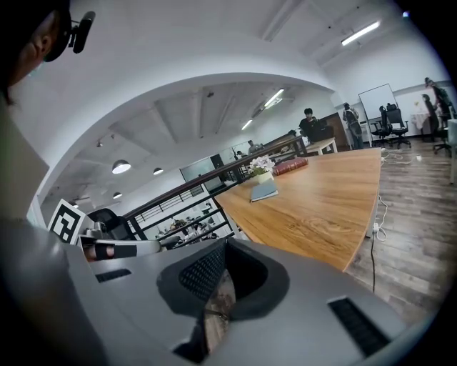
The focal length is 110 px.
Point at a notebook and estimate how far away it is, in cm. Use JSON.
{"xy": [267, 189], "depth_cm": 55.9}
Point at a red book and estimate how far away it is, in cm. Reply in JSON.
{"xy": [289, 166], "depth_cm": 75.2}
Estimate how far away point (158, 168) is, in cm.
487.2
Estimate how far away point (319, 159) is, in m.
0.68
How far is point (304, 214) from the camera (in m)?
0.28
